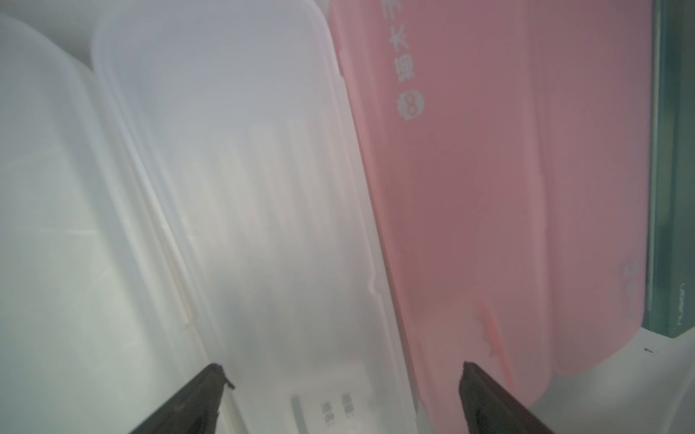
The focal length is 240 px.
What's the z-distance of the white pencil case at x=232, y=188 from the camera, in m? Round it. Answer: 0.10 m.
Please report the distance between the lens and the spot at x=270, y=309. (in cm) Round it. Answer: 11 cm.
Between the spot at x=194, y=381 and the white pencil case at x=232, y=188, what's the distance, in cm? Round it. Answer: 6 cm.
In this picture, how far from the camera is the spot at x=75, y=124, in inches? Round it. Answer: 3 in.
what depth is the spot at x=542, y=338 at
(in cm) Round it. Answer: 13 cm.
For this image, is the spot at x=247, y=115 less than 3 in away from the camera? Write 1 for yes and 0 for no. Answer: 0
